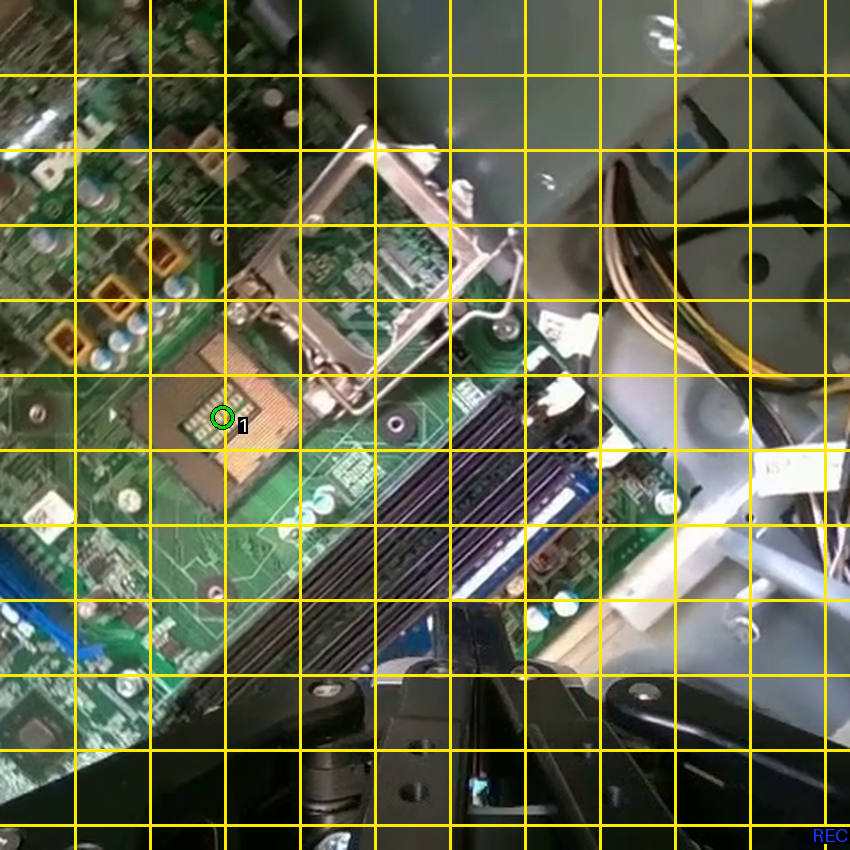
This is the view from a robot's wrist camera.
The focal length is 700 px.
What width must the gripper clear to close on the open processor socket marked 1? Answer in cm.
4.0 cm.
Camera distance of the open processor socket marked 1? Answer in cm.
20.7 cm.
